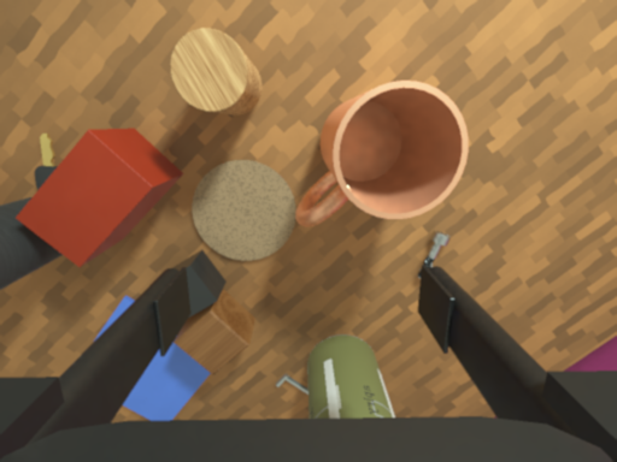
Query: In the gripper's own coordinates, how far up or down is the block seen at (217, 333) from its approach axis?
Result: Jog 94 mm down.
Query: Which of the coaster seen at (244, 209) and the cylinder seen at (215, 73) sits nearer to my fingertips?
Result: The cylinder is closer.
Query: Left or right of the gripper: the bolt?
Result: The answer is right.
Query: Along the gripper's pointing direction, would the mug lie beyond a 300 mm advance? Reply YES or NO.
Result: NO.
Query: What's the depth to the can seen at (346, 380)?
Result: The depth is 268 mm.
Query: Along the tool's pointing axis, how far past the tip is the bolt?
Result: The bolt: 151 mm.
Query: I want to point straight at the can seen at (346, 380). In my camera view, up or down?
Result: The answer is down.
Query: Where is the can seen at (346, 380) left-right relative to the gripper fingers, and how far?
Result: Approximately 32 mm right.
